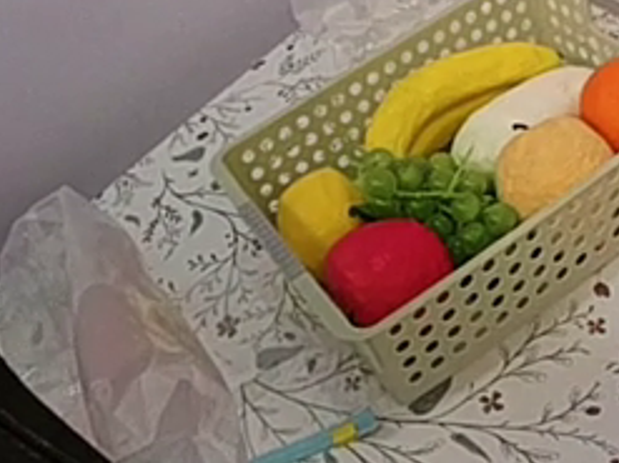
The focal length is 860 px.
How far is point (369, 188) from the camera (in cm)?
50.2
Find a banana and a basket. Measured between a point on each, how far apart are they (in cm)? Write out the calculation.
Banana: at (434, 98), depth ≈ 54.8 cm
Basket: at (552, 254), depth ≈ 43.9 cm
Gap across the image ≈ 10.7 cm
Depth gap = 54.8 - 43.9 = 10.9 cm
Straight-line distance = √(gap across the image² + depth gap²) = √(10.7² + 10.9²) = 15.3 cm
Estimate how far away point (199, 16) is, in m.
0.815
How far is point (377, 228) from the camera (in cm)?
47.1
